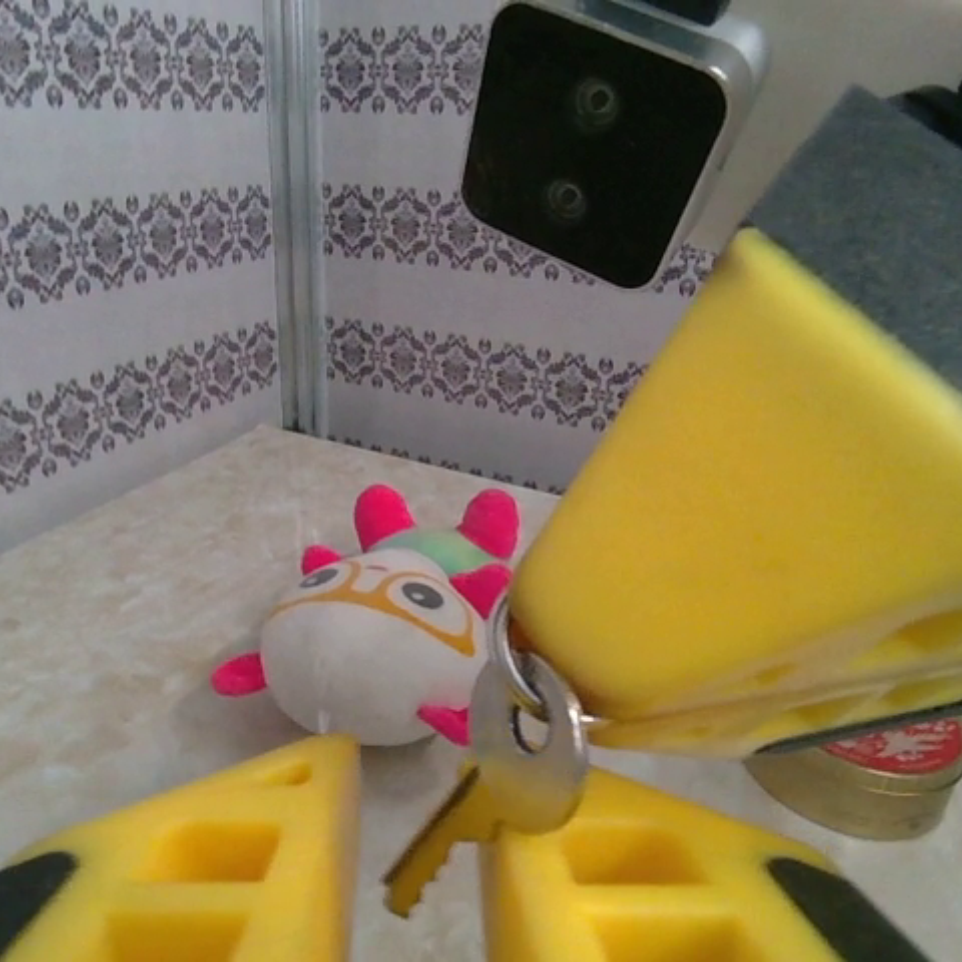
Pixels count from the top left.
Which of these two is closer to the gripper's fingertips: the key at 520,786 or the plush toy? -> key
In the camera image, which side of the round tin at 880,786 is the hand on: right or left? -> left
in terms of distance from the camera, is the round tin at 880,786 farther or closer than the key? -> farther
